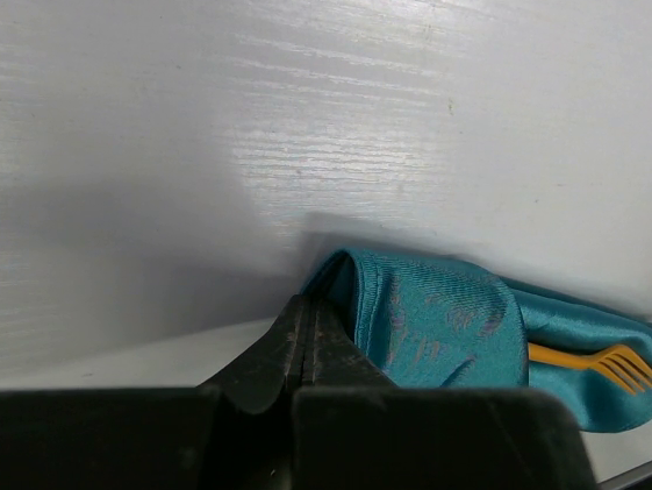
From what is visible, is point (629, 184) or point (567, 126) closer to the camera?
point (567, 126)

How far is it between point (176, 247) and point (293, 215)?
3.3 cm

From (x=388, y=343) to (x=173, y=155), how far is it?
0.285 feet

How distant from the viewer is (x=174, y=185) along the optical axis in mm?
112

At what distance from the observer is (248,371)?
0.085 metres

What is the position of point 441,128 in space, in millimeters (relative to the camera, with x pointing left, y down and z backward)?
(-34, -35, -135)

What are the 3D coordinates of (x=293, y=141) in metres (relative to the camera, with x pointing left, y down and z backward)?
(0.008, -0.027, -0.119)

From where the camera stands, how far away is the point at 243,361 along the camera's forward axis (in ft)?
0.299

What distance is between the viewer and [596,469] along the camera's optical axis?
0.409 metres

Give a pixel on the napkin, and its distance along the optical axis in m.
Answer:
(443, 324), 0.155 m

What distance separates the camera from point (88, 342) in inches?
4.98

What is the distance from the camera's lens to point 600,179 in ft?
0.593

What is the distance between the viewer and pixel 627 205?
0.651ft

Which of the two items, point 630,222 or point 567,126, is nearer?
point 567,126

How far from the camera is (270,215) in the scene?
12.8 cm

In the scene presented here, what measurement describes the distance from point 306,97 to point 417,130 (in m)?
0.037

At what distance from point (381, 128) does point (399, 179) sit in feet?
0.061
